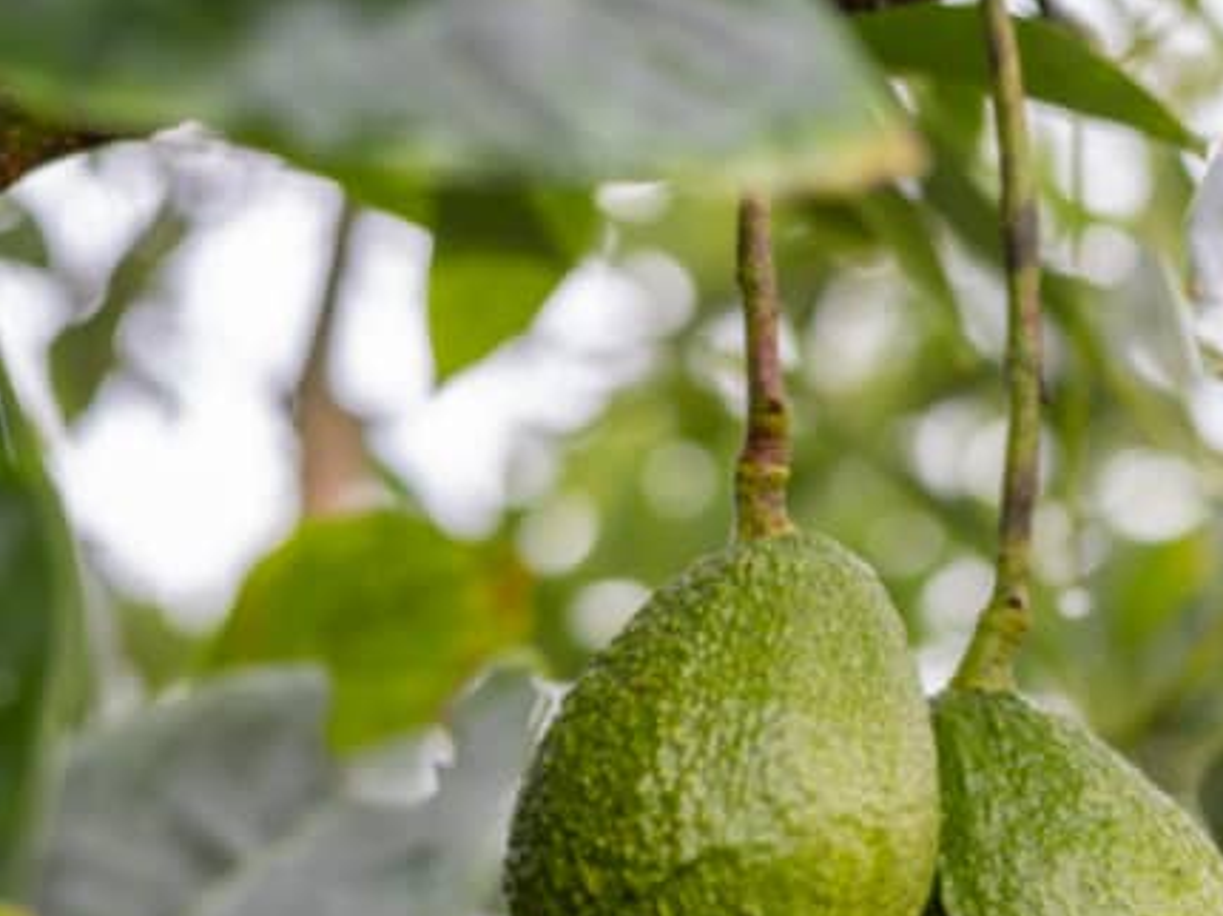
(1) Who's closer to the camera, the spot at pixel 701,857 or the spot at pixel 376,32?
Solution: the spot at pixel 376,32
(2) Depth reading at the avocado stem located at 760,385, in millimeters?
Solution: about 733 mm
(3) Would you say the green avocado located at 732,812 lies more than 300 mm from where the camera is?
Solution: yes
(4) Need depth of the spot at pixel 163,891 from the camera. (Unit: millimeters)
Solution: about 508 mm
(5) Estimate the distance between the camera and the spot at pixel 194,900. (Unit: millimeters)
Solution: about 508 mm
